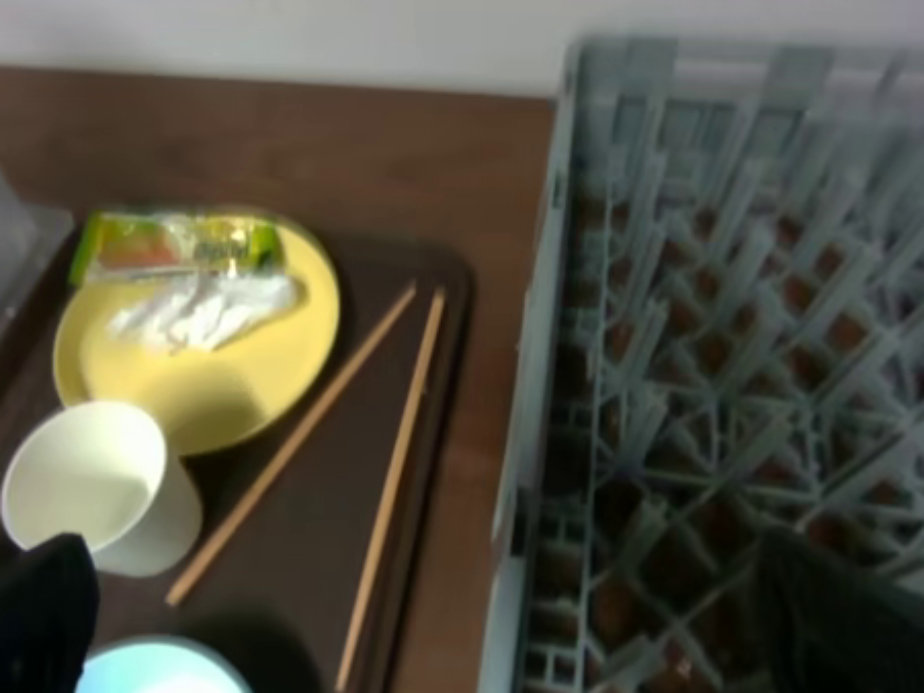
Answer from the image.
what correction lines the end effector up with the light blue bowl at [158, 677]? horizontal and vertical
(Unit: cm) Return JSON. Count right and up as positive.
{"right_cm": -11.5, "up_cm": -19.2}

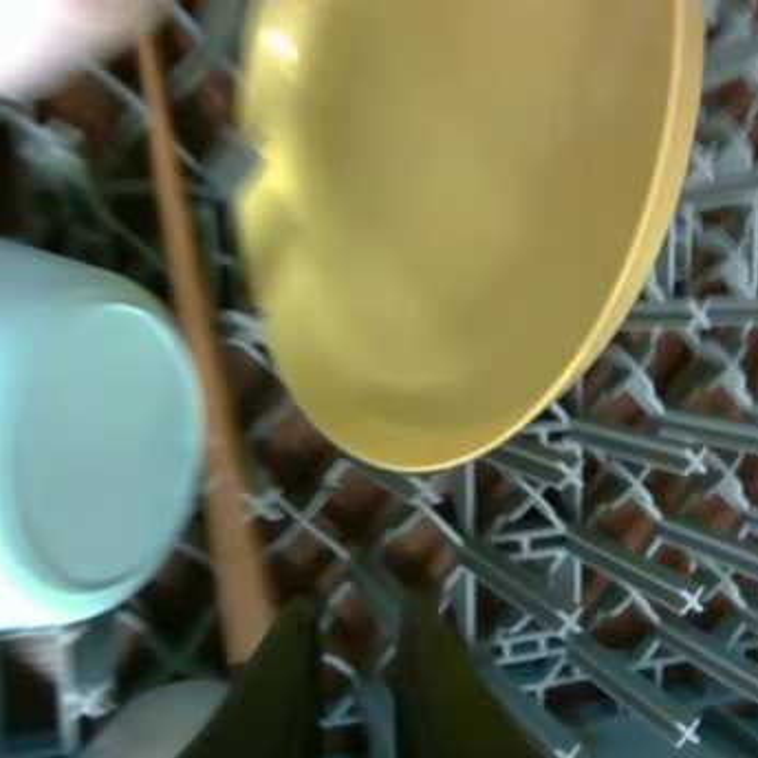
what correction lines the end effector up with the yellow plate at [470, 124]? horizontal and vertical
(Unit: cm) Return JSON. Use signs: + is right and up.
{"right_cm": 3.3, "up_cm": 5.7}

